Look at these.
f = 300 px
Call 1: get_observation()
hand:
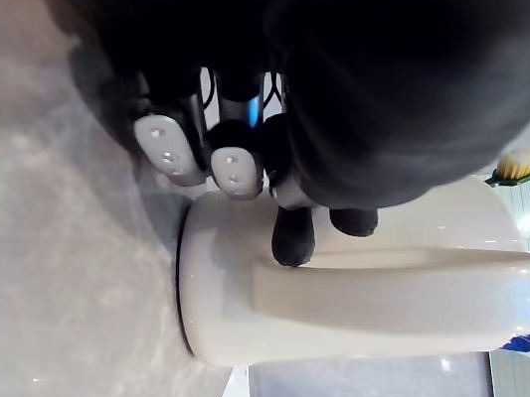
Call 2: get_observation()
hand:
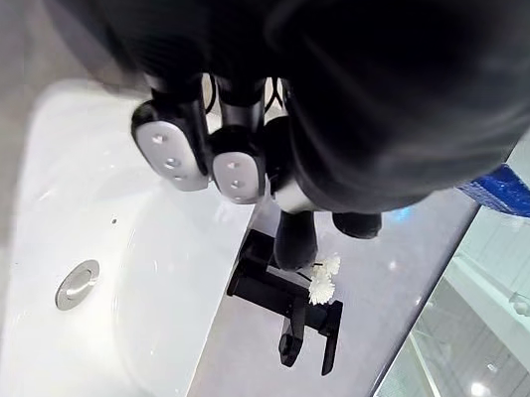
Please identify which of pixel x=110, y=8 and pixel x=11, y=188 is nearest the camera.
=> It looks like pixel x=110, y=8 is nearer.
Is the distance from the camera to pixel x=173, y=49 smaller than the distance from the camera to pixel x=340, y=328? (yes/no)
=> Yes
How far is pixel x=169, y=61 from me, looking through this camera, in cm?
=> The depth is 7.9 centimeters.
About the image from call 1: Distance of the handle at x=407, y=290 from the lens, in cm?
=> The handle at x=407, y=290 sits about 11.2 centimeters away.
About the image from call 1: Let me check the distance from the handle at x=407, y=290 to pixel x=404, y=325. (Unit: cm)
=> They're about 1.3 centimeters apart.
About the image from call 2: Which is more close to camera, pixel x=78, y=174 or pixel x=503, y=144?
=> Pixel x=503, y=144 is nearer.
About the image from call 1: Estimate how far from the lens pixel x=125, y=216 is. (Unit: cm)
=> 9.7 centimeters, roughly.
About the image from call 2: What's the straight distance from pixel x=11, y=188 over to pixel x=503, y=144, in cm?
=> I'd say 19.7 centimeters.
